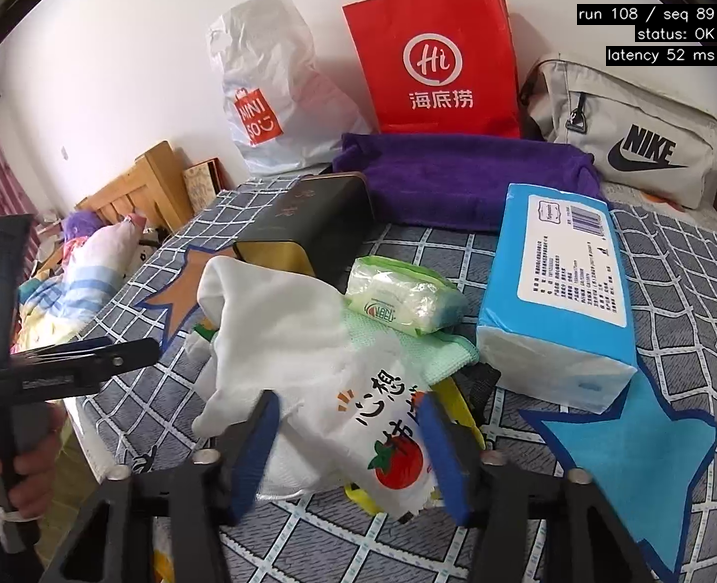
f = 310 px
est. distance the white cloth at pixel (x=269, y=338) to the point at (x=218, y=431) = 62 mm
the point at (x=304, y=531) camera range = 126 mm
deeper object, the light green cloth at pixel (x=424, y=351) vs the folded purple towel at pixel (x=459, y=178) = The folded purple towel
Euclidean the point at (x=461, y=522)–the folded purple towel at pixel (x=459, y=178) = 375 mm
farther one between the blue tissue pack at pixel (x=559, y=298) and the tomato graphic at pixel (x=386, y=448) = The blue tissue pack
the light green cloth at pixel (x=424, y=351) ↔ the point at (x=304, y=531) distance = 118 mm
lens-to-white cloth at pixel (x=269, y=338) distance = 148 mm
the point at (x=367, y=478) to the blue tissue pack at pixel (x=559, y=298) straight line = 123 mm
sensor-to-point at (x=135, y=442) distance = 183 mm
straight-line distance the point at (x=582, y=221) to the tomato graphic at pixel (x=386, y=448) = 191 mm
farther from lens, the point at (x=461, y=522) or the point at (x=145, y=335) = The point at (x=145, y=335)
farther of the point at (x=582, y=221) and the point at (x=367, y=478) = The point at (x=582, y=221)
